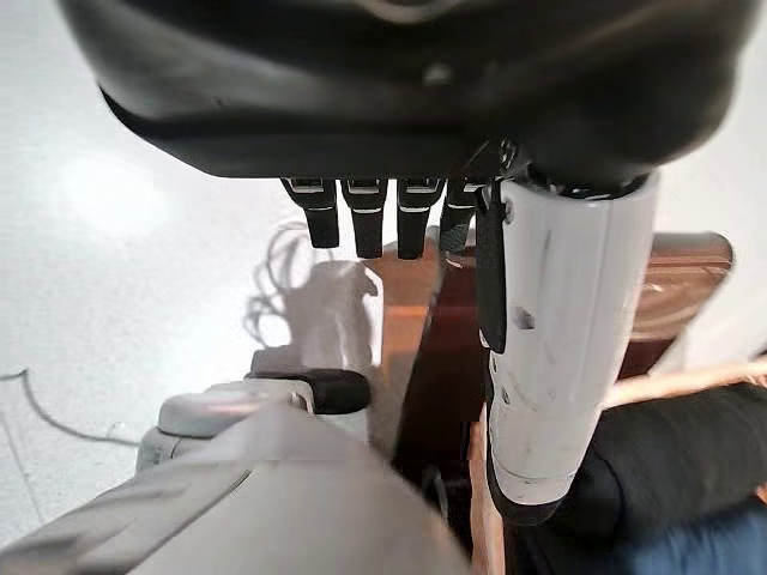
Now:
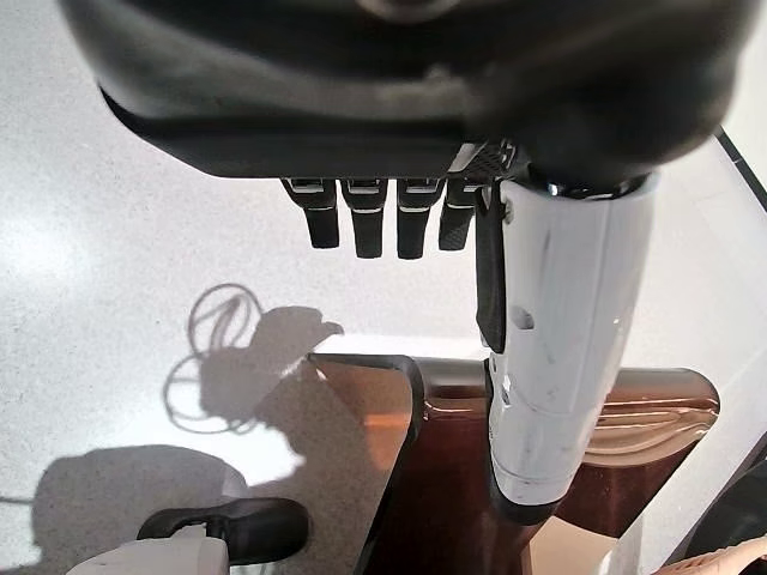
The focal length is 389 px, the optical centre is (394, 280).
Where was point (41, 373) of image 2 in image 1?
[153, 277]
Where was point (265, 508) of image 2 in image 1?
[336, 374]
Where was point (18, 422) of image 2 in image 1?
[144, 313]
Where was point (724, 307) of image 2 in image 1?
out of view
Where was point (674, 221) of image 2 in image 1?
[746, 94]
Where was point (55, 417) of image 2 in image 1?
[170, 309]
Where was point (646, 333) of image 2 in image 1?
[699, 220]
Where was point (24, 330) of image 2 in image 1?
[133, 244]
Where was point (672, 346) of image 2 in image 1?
[729, 232]
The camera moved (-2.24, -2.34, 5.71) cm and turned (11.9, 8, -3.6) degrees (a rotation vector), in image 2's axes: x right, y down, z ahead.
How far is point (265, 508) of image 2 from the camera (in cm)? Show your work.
In image 1: (336, 374)
Lens distortion: small
Corrected for the turn = (336, 374) rotated by (-11.9, -8, 3.6) degrees = (263, 464)
Disparity in y = 464 − 508 = -44 px
Pixels from centre = 464 − 280 = 184 px
Depth = (focal length × move down − pixels from centre × move ahead) ÷ disparity = (389 × (-2.34) − 184 × 5.71) ÷ (-44) = (-910.26 − 1050.64) ÷ (-44) = -1960.9 ÷ (-44) = 44.6 cm
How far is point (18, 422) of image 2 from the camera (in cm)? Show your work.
In image 1: (144, 313)
Lens distortion: small
Corrected for the turn = (144, 313) rotated by (-11.9, -8, 3.6) degrees = (42, 385)
Disparity in y = 385 − 422 = -37 px
Pixels from centre = 385 − 280 = 105 px
Depth = (focal length × move down − pixels from centre × move ahead) ÷ disparity = (389 × (-2.34) − 105 × 5.71) ÷ (-37) = (-910.26 − 599.55) ÷ (-37) = -1509.81 ÷ (-37) = 40.8 cm
